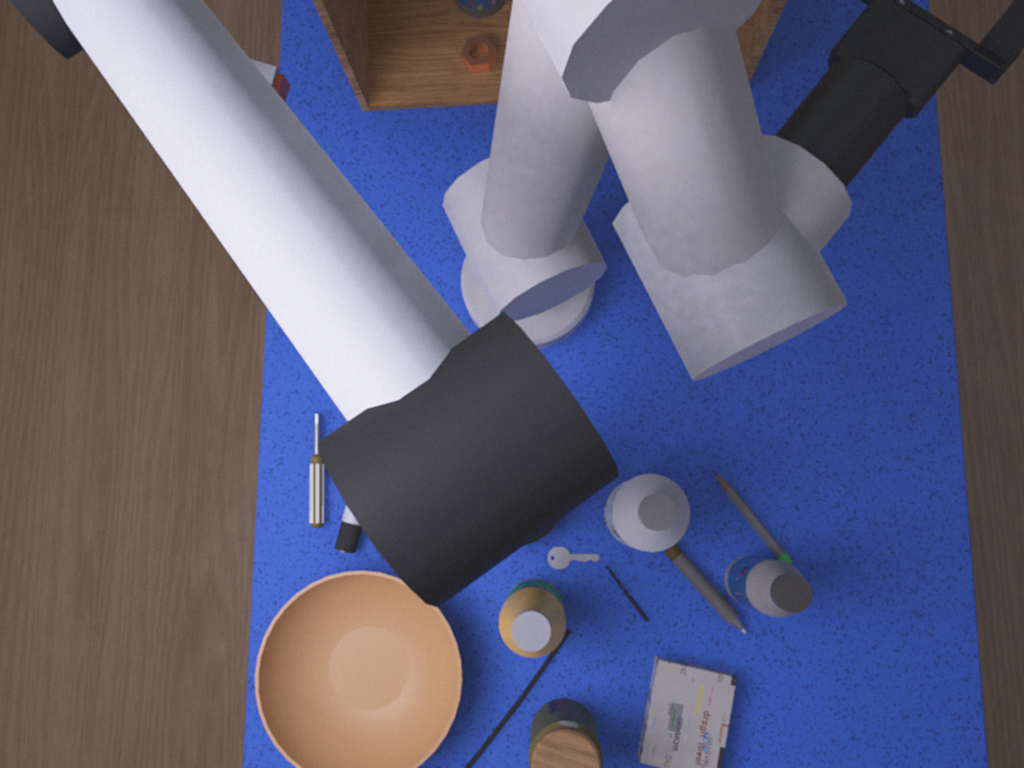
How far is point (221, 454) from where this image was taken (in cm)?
149.6

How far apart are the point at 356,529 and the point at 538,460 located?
55.2 cm

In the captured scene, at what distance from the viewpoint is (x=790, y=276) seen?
47.3cm

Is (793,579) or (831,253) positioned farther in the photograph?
(831,253)

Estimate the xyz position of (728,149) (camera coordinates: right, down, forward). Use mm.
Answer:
(108, -117, 424)

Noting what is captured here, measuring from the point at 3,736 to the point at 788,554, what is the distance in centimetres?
135.2

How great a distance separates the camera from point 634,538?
720mm

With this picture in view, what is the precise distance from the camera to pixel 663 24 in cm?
35.9

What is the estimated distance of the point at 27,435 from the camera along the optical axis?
1.516m

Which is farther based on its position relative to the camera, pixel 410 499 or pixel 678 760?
pixel 678 760

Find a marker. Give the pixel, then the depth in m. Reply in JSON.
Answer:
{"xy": [704, 587], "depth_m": 0.807}

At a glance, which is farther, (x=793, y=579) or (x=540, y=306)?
(x=540, y=306)

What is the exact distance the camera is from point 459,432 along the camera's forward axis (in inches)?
12.07

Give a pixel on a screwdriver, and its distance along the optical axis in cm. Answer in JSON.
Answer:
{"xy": [316, 479], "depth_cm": 83.8}

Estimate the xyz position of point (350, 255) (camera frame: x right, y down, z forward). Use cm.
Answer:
(-6.6, -5.3, 34.8)

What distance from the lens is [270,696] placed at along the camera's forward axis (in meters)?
0.784

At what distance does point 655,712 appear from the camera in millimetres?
781

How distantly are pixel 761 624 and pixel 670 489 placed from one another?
0.197 meters

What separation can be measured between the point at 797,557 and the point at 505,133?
1.723ft
